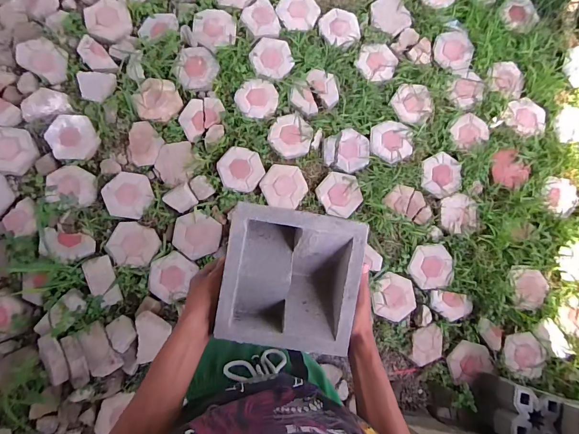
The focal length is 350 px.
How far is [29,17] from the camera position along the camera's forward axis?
1.566 m

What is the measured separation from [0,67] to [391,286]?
1.968m

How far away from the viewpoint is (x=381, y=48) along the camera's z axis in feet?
5.525

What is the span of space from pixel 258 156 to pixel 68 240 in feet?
2.796

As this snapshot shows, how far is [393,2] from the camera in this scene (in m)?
1.702

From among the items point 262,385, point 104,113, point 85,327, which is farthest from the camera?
point 104,113

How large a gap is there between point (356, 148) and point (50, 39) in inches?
56.29

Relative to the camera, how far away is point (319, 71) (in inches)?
64.47

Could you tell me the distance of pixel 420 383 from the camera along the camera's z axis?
1.512 metres

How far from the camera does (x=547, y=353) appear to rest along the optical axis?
1.550 meters

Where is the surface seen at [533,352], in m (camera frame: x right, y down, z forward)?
(1.090, 0.607, 1.544)

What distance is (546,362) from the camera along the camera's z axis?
154.0 cm

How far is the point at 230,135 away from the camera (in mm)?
1592

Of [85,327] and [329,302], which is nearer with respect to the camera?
[329,302]

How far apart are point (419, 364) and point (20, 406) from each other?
1.577 meters

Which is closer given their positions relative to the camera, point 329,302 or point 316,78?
point 329,302

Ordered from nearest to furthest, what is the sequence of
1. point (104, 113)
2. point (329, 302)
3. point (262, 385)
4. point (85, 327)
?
point (262, 385), point (329, 302), point (85, 327), point (104, 113)

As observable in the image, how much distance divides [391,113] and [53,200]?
5.097ft

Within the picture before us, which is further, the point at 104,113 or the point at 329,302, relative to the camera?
the point at 104,113

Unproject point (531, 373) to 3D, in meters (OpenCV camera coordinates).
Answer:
(1.059, 0.686, 1.516)

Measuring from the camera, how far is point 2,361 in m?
1.306

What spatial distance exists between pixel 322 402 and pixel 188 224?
1.223 m

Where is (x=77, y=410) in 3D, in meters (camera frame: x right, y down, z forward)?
(-0.813, 0.745, 1.328)
